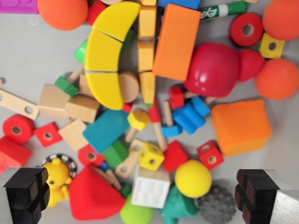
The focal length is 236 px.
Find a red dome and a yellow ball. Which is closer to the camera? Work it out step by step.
Red dome: pixel (212, 69), depth: about 31.0 cm
Yellow ball: pixel (192, 178), depth: about 38.3 cm
Comparison: 31.0 < 38.3
Closer to the camera: red dome
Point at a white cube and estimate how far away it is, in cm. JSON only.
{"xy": [150, 188], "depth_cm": 39.2}
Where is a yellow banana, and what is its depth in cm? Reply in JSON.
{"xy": [106, 56], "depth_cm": 30.2}
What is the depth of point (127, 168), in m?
0.434
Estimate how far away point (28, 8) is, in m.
0.296
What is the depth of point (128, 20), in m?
0.299
